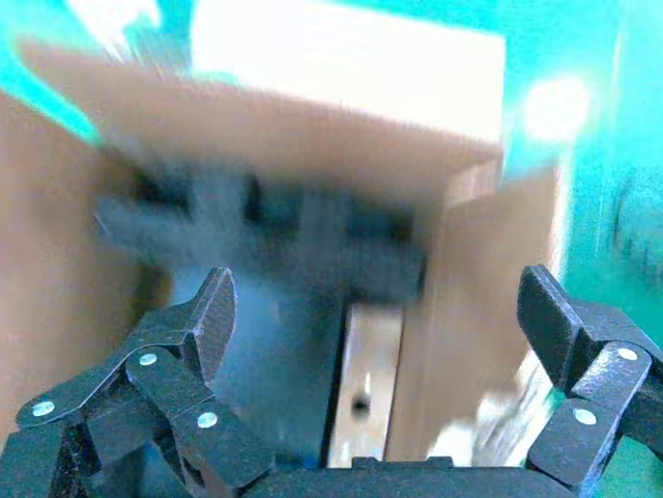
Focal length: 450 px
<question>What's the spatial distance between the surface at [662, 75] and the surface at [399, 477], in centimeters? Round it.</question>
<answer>Looks like 46 centimeters.</answer>
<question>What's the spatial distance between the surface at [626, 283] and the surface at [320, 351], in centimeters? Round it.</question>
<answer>Looks like 27 centimeters.</answer>
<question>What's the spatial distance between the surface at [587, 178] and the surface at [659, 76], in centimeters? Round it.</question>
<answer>Looks like 11 centimeters.</answer>
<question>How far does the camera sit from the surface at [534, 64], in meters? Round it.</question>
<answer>Maybe 0.38 meters.</answer>
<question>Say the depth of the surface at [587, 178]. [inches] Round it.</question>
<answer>About 15 inches.</answer>
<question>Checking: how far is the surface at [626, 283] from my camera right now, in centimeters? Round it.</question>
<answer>That's 38 centimeters.</answer>
